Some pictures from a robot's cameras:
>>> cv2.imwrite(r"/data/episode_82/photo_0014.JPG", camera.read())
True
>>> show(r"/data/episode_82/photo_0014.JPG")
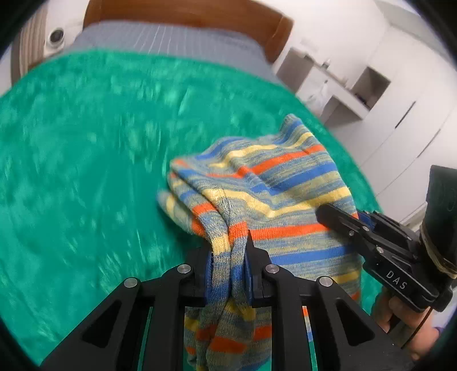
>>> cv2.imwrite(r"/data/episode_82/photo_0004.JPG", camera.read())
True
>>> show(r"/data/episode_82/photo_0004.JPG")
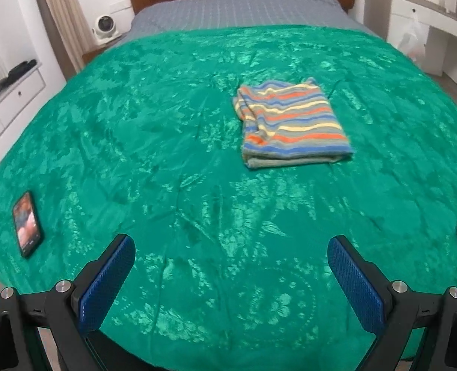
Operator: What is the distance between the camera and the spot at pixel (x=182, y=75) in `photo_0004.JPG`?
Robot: 60.8 cm.
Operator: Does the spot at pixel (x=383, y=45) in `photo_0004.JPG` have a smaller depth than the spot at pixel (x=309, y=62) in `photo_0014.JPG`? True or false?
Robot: True.
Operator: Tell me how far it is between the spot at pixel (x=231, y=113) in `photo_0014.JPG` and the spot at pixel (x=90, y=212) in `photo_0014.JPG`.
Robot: 38.1 cm.
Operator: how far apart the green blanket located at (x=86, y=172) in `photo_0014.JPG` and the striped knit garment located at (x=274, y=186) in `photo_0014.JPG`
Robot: 25.4 cm.
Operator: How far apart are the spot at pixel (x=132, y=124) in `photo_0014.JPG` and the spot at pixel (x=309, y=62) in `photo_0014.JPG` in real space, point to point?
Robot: 160.6 cm.
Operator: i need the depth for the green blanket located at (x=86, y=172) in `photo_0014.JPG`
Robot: 19.2 cm.
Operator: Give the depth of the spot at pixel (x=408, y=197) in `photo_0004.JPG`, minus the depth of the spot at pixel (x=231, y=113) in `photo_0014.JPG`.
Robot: -14.1 cm.
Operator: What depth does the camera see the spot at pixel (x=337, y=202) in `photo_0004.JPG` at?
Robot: 29.8 cm.
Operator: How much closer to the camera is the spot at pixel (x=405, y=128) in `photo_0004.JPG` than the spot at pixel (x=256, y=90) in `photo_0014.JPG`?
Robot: 23.3 cm.
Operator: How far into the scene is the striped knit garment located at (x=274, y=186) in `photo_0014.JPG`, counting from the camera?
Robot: 17.9 cm.
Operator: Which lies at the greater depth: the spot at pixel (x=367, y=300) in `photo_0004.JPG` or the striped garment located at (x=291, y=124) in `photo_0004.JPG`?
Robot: The striped garment located at (x=291, y=124) in `photo_0004.JPG`.
